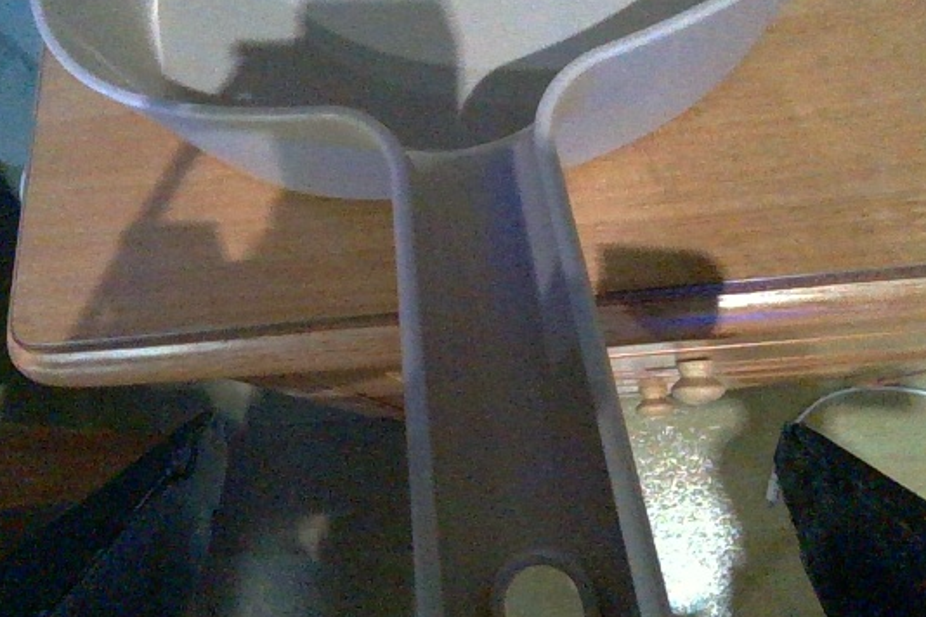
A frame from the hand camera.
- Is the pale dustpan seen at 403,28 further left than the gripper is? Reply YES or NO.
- YES
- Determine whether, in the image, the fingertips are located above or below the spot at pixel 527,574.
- In the image, the fingertips are above the spot at pixel 527,574.
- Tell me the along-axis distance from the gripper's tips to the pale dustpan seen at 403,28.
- Around 15 cm forward.
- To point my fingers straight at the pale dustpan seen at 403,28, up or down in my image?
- Up, toward the pale dustpan seen at 403,28.
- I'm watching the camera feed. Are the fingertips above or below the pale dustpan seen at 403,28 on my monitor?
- In the frame, the fingertips are below the pale dustpan seen at 403,28.
